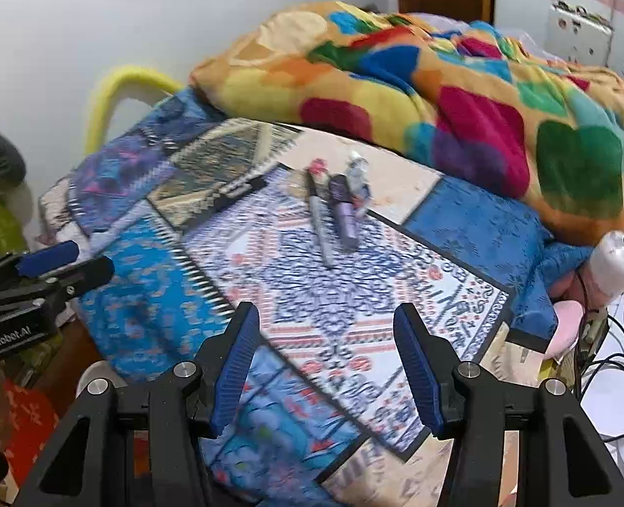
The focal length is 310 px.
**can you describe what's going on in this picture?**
a robot's black and blue gripper fingers are reaching over a surface covered with a patterned patchwork cloth, and a few small slim items are lying on it. a bright multicolored blanket is bunched up at the back. part of another black and blue gripper shows at the left edge, and there are some cables on the right.

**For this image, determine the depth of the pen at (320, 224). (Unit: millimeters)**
By my estimate, the pen at (320, 224) is 315mm from the camera.

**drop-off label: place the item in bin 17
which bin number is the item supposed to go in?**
bin 17

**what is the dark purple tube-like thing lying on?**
it's lying on the patterned patchwork cloth.

